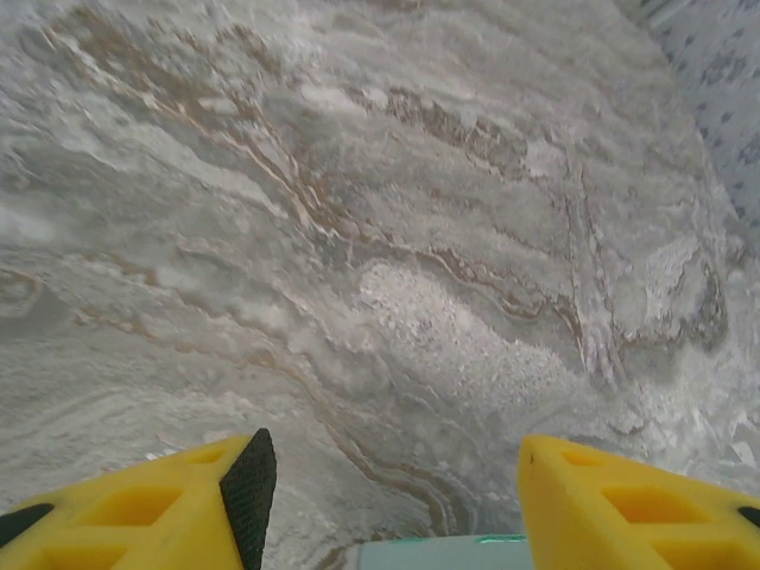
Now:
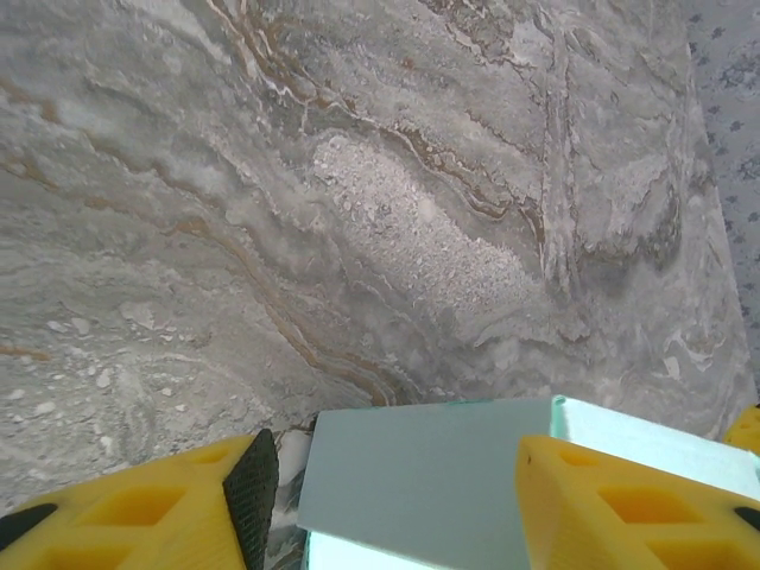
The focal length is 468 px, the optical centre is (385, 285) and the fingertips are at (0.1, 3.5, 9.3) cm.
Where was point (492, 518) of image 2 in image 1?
out of view
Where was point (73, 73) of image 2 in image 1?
[168, 244]
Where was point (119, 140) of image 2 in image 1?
[202, 293]
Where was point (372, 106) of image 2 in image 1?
[407, 234]
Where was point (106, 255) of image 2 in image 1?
[192, 392]
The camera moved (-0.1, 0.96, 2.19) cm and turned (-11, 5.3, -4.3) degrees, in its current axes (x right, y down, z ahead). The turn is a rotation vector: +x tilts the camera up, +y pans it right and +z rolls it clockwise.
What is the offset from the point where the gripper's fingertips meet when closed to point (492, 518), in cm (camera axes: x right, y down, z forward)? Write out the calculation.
In image 1: out of view, so can't triangulate
Depth ≈ 10.5 cm
Right of the camera = (x − centre x) × depth ÷ focal length = (492 − 385) × 10.5 ÷ 468 = 2.4 cm
Down from the camera = (y − centre y) × depth ÷ focal length = (518 − 285) × 10.5 ÷ 468 = 5.2 cm
From the fingertips = (right, down, depth) − fingertips = (2.4, 5.2, 10.5) − (0.1, 3.5, 9.3) = (2.3, 1.7, 1.2) cm
Would closing now pinch that exact spot? no
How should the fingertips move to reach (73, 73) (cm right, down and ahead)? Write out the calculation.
In image 1: (168, 244)
Lens distortion: small
With the camera's turn undone = (168, 244) rotated by (11, -5.3, 4.3) degrees = (110, 126)
Disparity in y = 126 − 73 = 53 px
Pixels from centre = 126 − 285 = -159 px
Depth = (focal length × move down − pixels from centre × move ahead) ÷ disparity = (468 × 0.96 − (-159) × 2.19) ÷ 53 = (449.28 − (-348.21)) ÷ 53 = 797.49 ÷ 53 = 15.0 cm
Right of the camera ≈ -10.2 cm
Down from the camera ≈ -6.9 cm
From the fingertips = (right, down, depth) − fingertips = (-10.2, -6.9, 15.0) − (0.1, 3.5, 9.3) = (-10.3, -10.4, 5.7) cm
Would closing now pinch that exact spot? no
